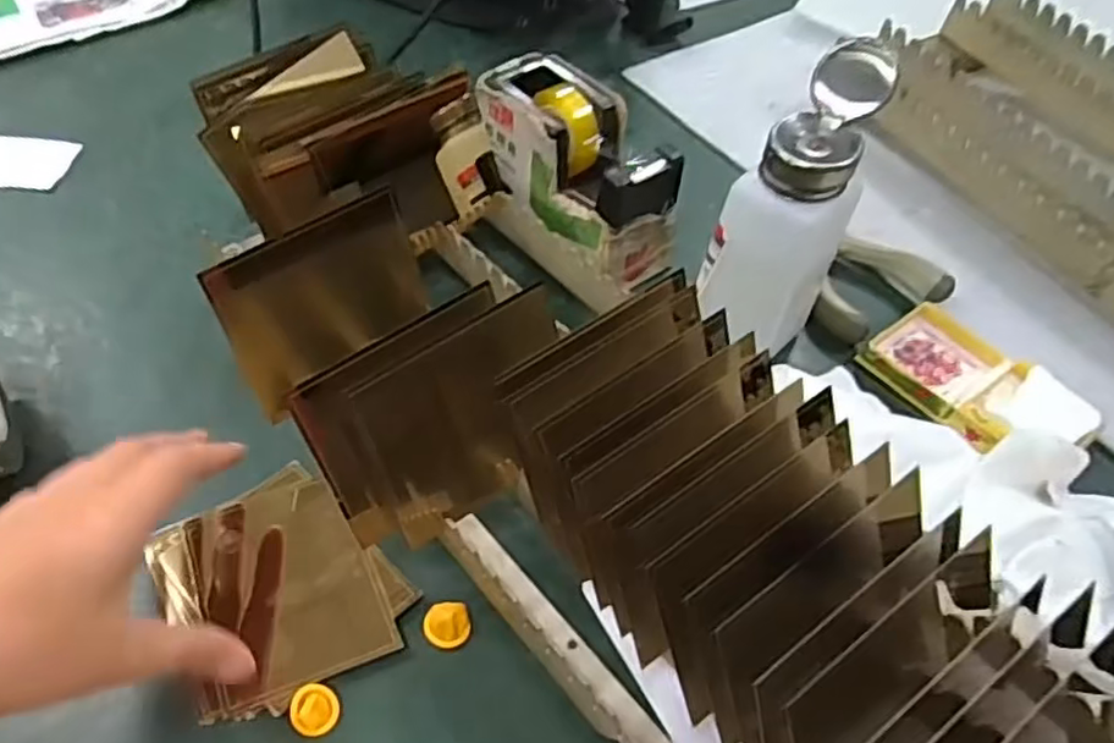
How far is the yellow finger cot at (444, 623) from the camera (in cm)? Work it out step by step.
Endpoints: (447, 600), (447, 651)
Real span ≈ 2.2 cm
Apparent span = 651 - 600 = 51 px
Focal length ≈ 760 px
Depth = focal length * real span / apparent span = 760 * 2.2 / 51 = 32.8 cm
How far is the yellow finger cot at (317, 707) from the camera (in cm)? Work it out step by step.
Endpoints: (314, 682), (314, 739)
Real span ≈ 2.4 cm
Apparent span = 739 - 682 = 57 px
Depth = focal length * real span / apparent span = 760 * 2.4 / 57 = 32.0 cm
